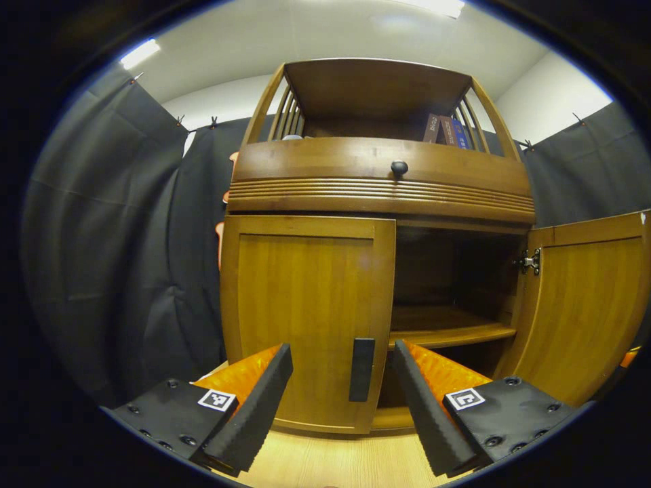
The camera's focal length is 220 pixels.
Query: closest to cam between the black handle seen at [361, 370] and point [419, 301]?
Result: The black handle seen at [361, 370] is closest.
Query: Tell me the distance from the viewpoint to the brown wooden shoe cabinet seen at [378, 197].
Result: Looks like 316 millimetres.
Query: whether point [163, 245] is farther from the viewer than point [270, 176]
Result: yes
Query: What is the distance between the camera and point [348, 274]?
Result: Close to 322 millimetres.
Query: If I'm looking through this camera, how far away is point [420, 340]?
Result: The depth is 303 millimetres.
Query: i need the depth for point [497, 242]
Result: Around 393 millimetres.
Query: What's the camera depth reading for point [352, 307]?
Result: Somewhere near 318 millimetres.
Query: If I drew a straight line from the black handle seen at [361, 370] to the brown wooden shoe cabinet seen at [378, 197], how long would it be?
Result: I get 316 millimetres.
